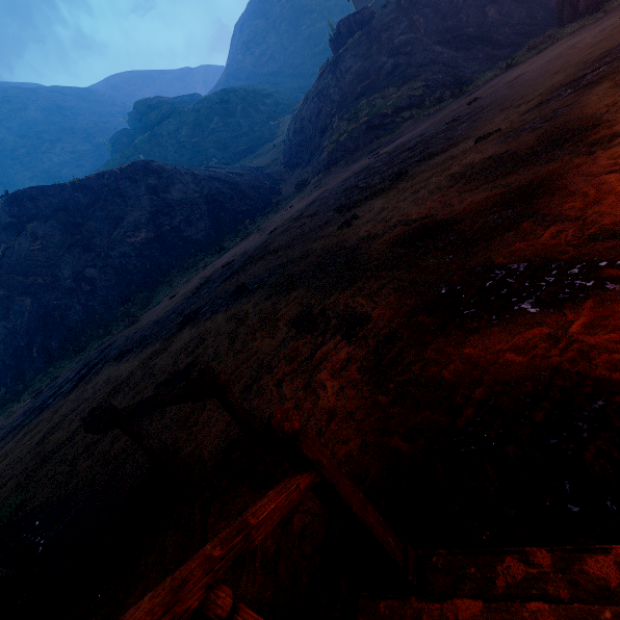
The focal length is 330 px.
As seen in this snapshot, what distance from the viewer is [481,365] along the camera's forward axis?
2.42 metres

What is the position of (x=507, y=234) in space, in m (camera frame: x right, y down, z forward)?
(2.18, -0.83, 3.73)

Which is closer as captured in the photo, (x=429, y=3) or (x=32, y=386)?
(x=32, y=386)

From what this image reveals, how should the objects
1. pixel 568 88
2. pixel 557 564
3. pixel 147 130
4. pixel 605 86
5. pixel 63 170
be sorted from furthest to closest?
pixel 63 170 → pixel 147 130 → pixel 568 88 → pixel 605 86 → pixel 557 564

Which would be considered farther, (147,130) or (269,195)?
(147,130)

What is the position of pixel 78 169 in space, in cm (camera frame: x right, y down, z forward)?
(-5043, -3069, 7139)

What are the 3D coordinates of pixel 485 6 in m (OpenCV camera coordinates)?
(11.96, -20.71, 23.01)

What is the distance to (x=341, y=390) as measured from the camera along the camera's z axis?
3062 millimetres

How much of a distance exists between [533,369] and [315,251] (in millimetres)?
6061

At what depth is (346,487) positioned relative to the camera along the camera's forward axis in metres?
1.26

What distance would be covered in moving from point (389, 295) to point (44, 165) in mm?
94616

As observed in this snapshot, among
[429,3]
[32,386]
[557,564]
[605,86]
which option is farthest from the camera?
[429,3]

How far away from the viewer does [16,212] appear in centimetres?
2729

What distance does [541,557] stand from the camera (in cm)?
131

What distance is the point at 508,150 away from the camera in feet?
18.8

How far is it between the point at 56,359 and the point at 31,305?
5852 millimetres

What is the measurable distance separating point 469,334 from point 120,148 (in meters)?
76.1

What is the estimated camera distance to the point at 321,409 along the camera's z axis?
117 inches

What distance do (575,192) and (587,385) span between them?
2.78m

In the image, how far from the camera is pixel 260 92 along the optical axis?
60.0 meters

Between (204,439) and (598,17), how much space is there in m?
20.6

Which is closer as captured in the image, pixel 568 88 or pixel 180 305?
pixel 568 88

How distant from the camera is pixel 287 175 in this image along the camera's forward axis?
1371 inches
